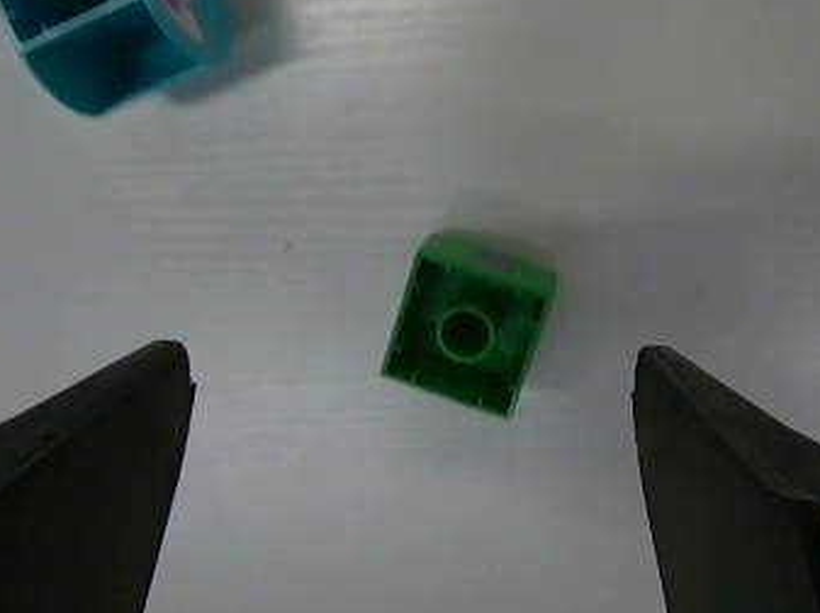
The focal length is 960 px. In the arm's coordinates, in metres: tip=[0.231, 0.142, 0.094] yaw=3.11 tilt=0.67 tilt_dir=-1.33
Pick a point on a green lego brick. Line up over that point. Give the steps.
Green lego brick: pixel (475, 302)
Spot straight below the gripper: (482, 265)
Error right in the image ~ -0.002 m
Error up in the image ~ -0.009 m
Image right, in the arm's axes = (cos(yaw), sin(yaw)) = (cos(3.11), sin(3.11)) = (-1.000, 0.032)
Image up, in the arm's axes = (-sin(yaw), cos(yaw)) = (-0.032, -1.000)
Move = error right * image right + error up * image up = -0.002 * (-1.000, 0.032) + (-0.009) * (-0.032, -1.000) = (0.002, 0.009) m
Target = tip + move = (0.231, 0.142) + (0.002, 0.009) = (0.233, 0.151) m
Length of the move = sqrt(0.002**2 + 0.009**2) = 0.009 m
Lined up before the move (within 0.02 m)? 0.009 < 0.02, so yes
